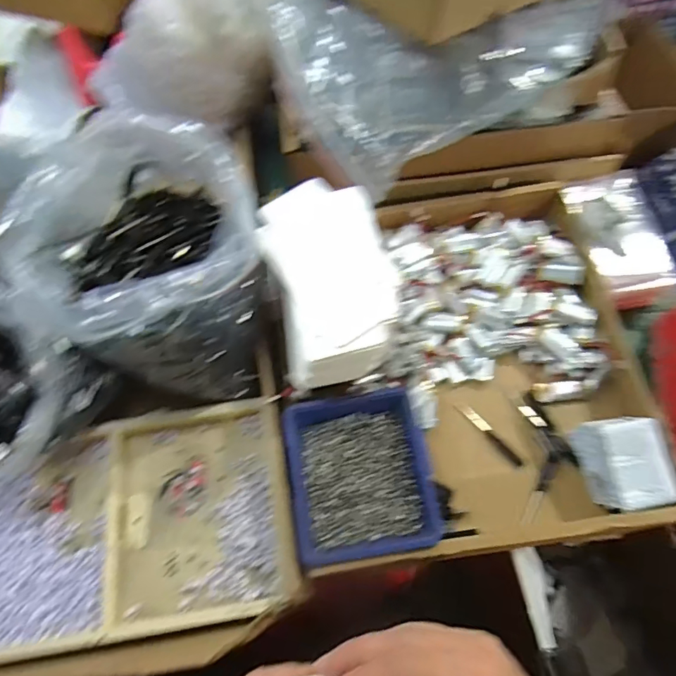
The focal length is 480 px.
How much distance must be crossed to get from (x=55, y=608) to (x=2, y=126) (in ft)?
2.145

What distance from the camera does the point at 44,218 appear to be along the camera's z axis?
42.5cm

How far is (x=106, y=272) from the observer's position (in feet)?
1.575

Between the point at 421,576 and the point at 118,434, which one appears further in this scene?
the point at 421,576

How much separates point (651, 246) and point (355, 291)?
352 millimetres

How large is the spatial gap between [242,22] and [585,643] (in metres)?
1.139

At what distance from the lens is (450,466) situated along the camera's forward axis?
19.12 inches

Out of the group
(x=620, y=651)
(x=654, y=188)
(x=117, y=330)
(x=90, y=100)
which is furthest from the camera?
(x=654, y=188)

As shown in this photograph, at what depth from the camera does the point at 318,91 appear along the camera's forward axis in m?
0.488

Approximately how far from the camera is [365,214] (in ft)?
1.562

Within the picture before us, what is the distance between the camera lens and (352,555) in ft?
1.374

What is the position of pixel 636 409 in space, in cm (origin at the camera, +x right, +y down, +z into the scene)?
(29.1, 7.0, 47.3)

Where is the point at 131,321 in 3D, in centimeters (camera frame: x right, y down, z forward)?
(-16.4, -1.3, 38.4)

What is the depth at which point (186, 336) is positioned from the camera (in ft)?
1.418

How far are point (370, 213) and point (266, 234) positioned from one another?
10.4 centimetres

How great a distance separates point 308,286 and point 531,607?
64.9 cm

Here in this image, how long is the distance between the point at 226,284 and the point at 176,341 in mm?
70

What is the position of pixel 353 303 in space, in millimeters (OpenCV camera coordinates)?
(14, -32, 440)

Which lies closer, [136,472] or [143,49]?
[136,472]

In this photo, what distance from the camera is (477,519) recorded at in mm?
457

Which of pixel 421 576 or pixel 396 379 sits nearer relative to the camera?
pixel 396 379

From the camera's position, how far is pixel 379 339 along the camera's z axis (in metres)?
0.421

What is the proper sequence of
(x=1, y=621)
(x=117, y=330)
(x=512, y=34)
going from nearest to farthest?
(x=117, y=330), (x=1, y=621), (x=512, y=34)
